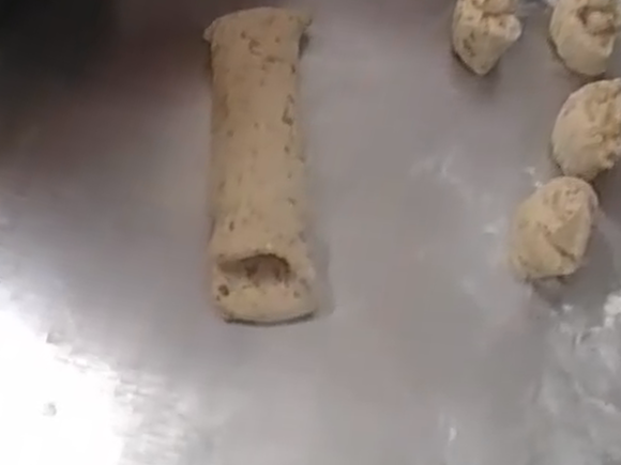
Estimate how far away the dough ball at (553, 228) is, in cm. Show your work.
Opposite edges: (554, 177), (554, 279)
Actual size ≈ 6.1 cm
Size in pixels = 279 − 177 = 102 px
Focal length ≈ 860 px
Depth = focal length × actual size ÷ size in pixels = 860 × 6.1 ÷ 102 = 51.4 cm
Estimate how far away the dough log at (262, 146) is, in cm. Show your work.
Opposite edges: (254, 7), (268, 324)
Actual size ≈ 20.2 cm
Size in pixels = √((268 − 254)² + (324 − 7)²) = 317 px
Depth = focal length × actual size ÷ size in pixels = 860 × 20.2 ÷ 317 = 54.8 cm
